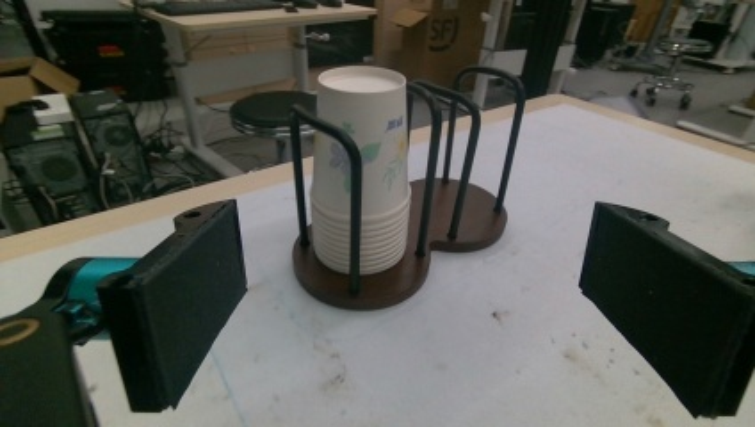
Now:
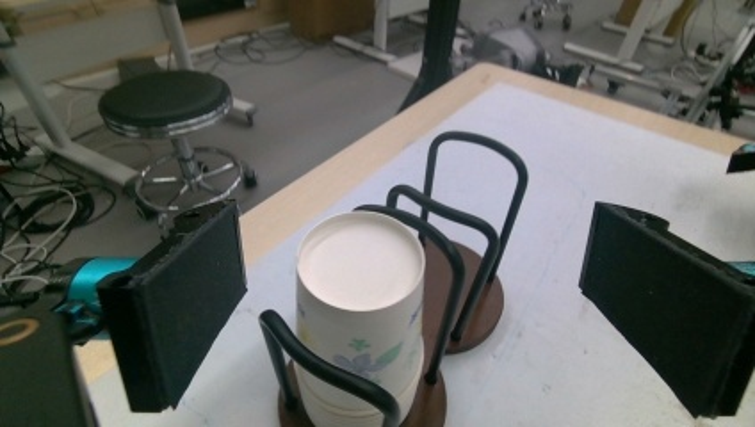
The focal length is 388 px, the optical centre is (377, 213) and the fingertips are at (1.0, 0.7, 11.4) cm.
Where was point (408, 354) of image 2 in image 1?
[387, 169]
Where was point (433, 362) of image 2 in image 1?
[420, 235]
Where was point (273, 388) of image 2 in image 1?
[295, 241]
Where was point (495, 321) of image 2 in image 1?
[494, 239]
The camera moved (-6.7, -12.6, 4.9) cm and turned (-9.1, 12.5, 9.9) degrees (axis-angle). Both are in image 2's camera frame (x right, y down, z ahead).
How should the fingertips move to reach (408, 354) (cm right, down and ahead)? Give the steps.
Same point in image 1: (387, 169)
Lens distortion: small
With the camera's turn undone = (387, 169) rotated by (9.1, -12.5, -9.9) degrees = (287, 110)
Parallax in y = 110 − 354 = -244 px
Pixels from centre = 110 − 213 = -103 px
Depth = (focal length × move down − pixels from centre × move ahead) ÷ parallax = (388 × (-12.6) − (-103) × 4.9) ÷ (-244) = (-4888.8 − (-504.7)) ÷ (-244) = -4384.1 ÷ (-244) = 18.0 cm
Right of the camera = (x − centre x) × depth ÷ focal length = (408 − 377) × 18.0 ÷ 388 = 1.4 cm
Down from the camera = (y − centre y) × depth ÷ focal length = (354 − 213) × 18.0 ÷ 388 = 6.5 cm
Offset = (right, down, depth) − fingertips = (1.4, 6.5, 18.0) − (1.0, 0.7, 11.4) = (0.4, 5.8, 6.6) cm
Would the fingertips close on that exact spot? no
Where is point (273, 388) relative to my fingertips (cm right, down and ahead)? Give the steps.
Same point in image 1: (295, 241)
Lens distortion: small
With the camera's turn undone = (295, 241) rotated by (9.1, -12.5, -9.9) degrees = (202, 201)
Parallax in y = 201 − 388 = -187 px
Pixels from centre = 201 − 213 = -12 px
Depth = (focal length × move down − pixels from centre × move ahead) ÷ parallax = (388 × (-12.6) − (-12) × 4.9) ÷ (-187) = (-4888.8 − (-58.8)) ÷ (-187) = -4830 ÷ (-187) = 25.8 cm
Right of the camera ≈ -7.0 cm
Down from the camera ≈ 11.8 cm
Offset = (right, down, depth) − fingertips = (-7.0, 11.8, 25.8) − (1.0, 0.7, 11.4) = (-8.0, 11.1, 14.4) cm
Would the fingertips close on that exact spot? no
